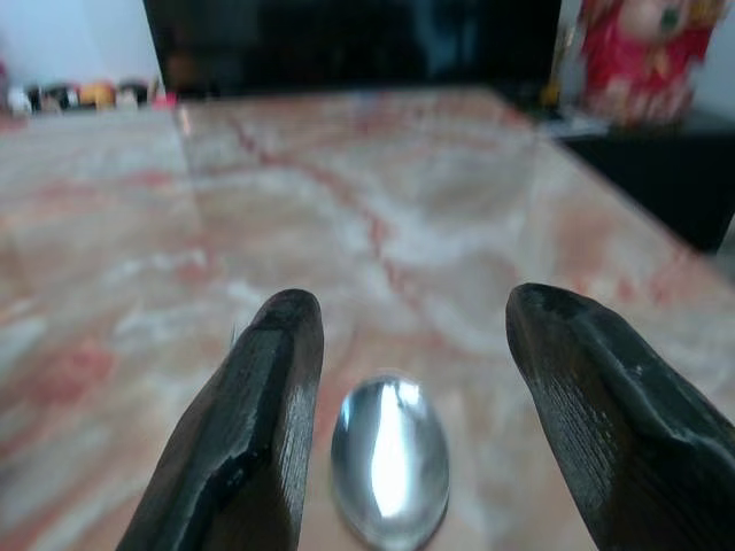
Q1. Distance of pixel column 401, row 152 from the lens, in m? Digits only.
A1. 0.475

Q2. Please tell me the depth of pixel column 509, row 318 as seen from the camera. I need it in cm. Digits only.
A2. 10.7

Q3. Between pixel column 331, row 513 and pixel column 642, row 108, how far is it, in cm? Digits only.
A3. 132.8

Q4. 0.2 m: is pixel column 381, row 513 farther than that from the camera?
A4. no

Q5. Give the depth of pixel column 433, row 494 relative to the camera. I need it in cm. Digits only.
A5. 14.4

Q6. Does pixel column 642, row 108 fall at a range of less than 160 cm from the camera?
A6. yes

